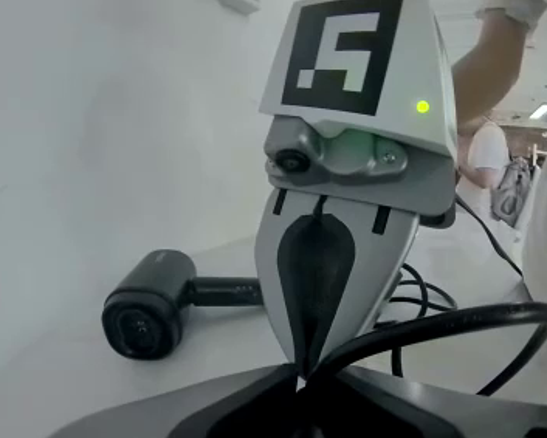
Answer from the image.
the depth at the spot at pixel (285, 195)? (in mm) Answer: The distance from the camera to the spot at pixel (285, 195) is 134 mm.
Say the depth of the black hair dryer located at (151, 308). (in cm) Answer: From where the picture was taken, the black hair dryer located at (151, 308) is about 16.7 cm away.
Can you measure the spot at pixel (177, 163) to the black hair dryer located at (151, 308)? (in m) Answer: The real-world distance between the spot at pixel (177, 163) and the black hair dryer located at (151, 308) is approximately 0.311 m.
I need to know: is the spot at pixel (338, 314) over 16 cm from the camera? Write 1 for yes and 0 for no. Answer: 0
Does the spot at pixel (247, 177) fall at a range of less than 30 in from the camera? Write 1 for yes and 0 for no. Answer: 1
